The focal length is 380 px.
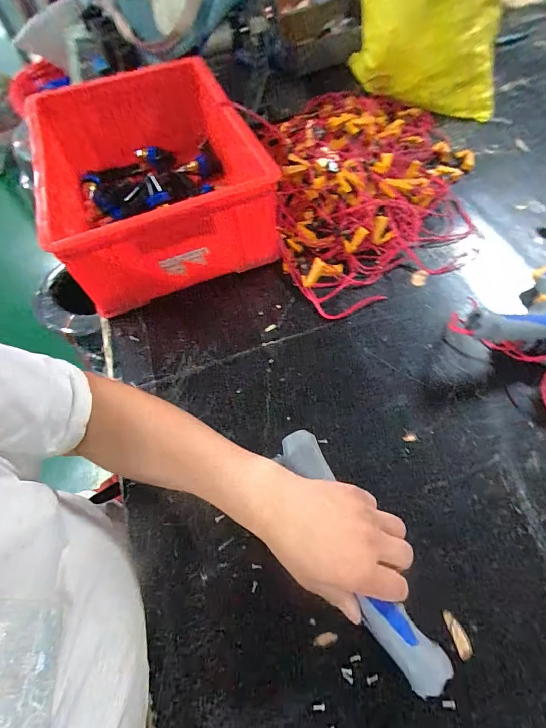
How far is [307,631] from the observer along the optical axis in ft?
1.17

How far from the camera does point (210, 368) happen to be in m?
0.51

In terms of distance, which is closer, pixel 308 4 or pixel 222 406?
pixel 222 406

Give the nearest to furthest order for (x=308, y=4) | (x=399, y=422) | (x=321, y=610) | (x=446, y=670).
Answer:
(x=446, y=670), (x=321, y=610), (x=399, y=422), (x=308, y=4)

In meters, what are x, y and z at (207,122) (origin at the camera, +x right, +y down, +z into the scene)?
(-0.106, -0.387, 0.615)

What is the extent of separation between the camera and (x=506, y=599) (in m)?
0.36

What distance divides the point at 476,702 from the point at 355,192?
60.6 cm

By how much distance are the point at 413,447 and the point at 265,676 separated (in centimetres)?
26.6

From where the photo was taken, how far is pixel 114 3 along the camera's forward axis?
703 mm

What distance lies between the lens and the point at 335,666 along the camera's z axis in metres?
0.34

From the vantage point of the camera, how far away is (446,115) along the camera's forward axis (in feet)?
2.49

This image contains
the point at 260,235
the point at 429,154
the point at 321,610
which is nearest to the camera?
the point at 321,610

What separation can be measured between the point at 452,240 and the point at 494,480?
0.37 m

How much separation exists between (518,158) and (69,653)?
36.27 inches

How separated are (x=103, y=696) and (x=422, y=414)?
1.297ft

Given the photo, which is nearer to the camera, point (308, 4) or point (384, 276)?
point (384, 276)

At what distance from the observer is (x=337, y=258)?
58.3cm

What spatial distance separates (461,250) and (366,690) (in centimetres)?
56.5

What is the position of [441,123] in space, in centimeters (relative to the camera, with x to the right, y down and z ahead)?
(33.5, -47.6, 75.9)

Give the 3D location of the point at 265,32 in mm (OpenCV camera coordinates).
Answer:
(-16, -658, 760)

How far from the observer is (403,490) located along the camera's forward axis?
41.5cm

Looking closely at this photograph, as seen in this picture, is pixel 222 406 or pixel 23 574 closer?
pixel 23 574

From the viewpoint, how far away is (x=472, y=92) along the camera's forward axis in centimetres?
73.0
